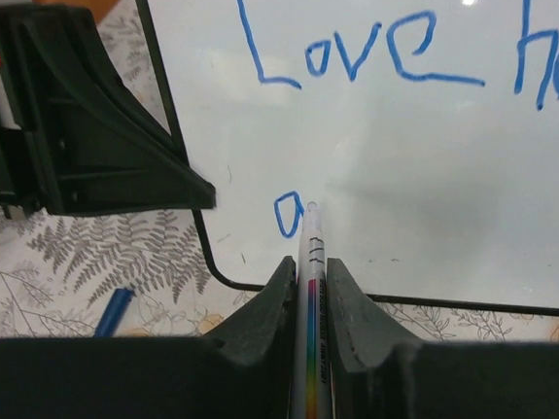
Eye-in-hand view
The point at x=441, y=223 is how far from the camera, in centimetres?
21.5 cm
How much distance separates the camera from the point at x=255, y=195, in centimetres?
24.0 cm
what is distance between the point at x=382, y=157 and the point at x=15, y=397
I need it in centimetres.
19.1 cm
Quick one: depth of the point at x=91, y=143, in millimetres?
231 mm
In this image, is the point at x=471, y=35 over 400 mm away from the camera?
no
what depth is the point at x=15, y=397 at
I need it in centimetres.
3.3 cm
